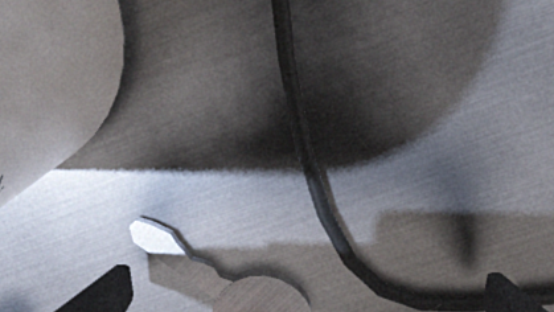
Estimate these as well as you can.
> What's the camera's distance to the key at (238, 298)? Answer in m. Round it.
0.12
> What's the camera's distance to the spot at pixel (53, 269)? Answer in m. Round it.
0.12
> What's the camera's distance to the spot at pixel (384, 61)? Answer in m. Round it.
0.10
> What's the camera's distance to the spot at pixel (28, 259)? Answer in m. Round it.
0.12
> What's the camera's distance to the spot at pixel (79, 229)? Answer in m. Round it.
0.12
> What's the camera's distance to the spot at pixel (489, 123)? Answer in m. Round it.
0.10
